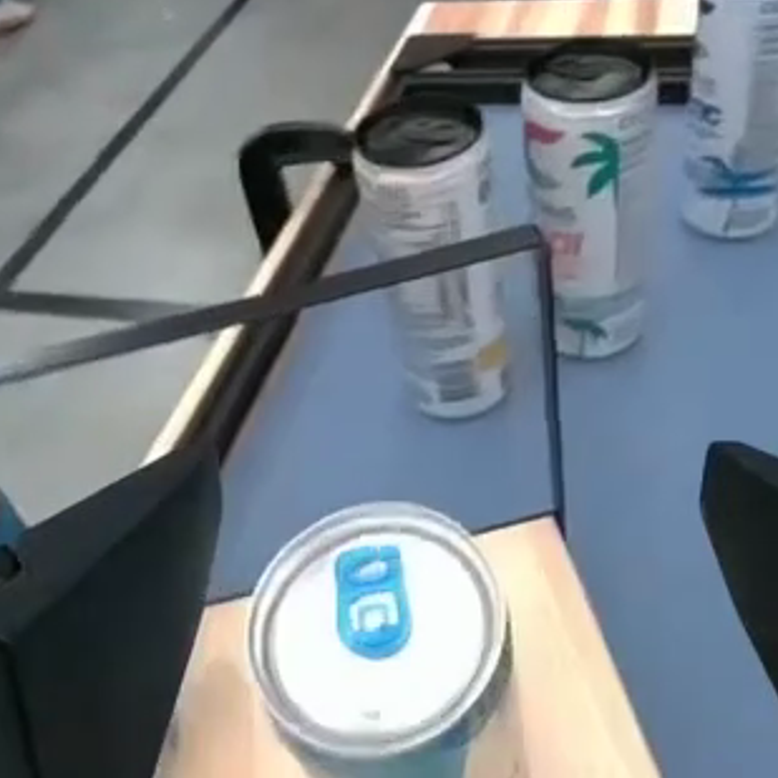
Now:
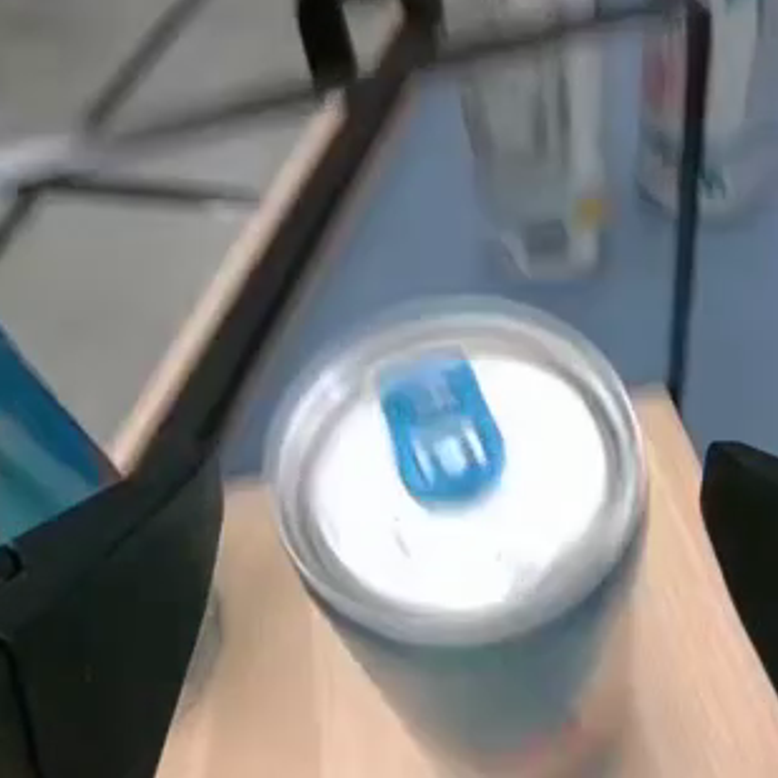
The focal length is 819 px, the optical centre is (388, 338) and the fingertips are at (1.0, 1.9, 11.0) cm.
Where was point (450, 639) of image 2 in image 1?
[362, 752]
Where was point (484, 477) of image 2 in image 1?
[397, 634]
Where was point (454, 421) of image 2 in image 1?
[378, 592]
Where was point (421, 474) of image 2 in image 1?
[352, 631]
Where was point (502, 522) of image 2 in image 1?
[406, 667]
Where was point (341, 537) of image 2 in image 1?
[290, 679]
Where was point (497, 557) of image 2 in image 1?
[399, 693]
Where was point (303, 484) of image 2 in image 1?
[260, 637]
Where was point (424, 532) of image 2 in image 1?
[351, 674]
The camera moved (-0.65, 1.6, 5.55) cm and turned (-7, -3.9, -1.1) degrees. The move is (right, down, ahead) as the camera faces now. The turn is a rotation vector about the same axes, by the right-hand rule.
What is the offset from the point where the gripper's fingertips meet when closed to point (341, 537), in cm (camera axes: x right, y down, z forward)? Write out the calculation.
In image 1: (290, 679)
Lens distortion: too large to triangulate
Depth by eye: about 11.3 cm
Right of the camera = (x - centre x) * depth / focal length = (341 - 388) * 11.3 / 819 = -0.6 cm
Down from the camera = (y - centre y) * depth / focal length = (537 - 338) * 11.3 / 819 = 2.7 cm
Offset = (right, down, depth) - fingertips = (-0.6, 2.7, 11.3) - (1.0, 1.9, 11.0) = (-1.6, 0.8, 0.3) cm
Is that point where the fingertips would close? yes
